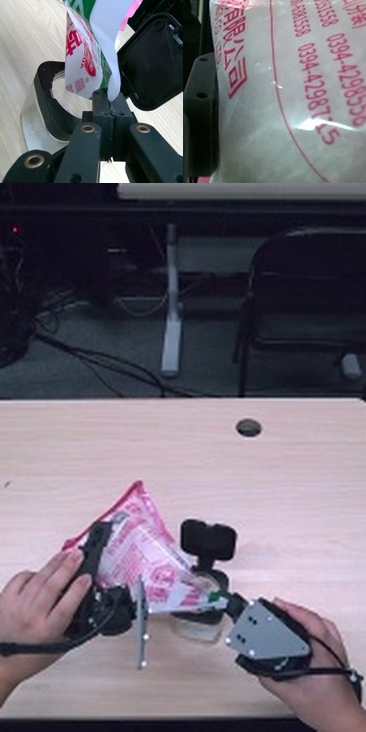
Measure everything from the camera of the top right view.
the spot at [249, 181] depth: 8 cm.
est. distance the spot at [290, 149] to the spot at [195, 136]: 3 cm.
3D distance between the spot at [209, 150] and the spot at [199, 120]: 1 cm.
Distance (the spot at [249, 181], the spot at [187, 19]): 182 cm.
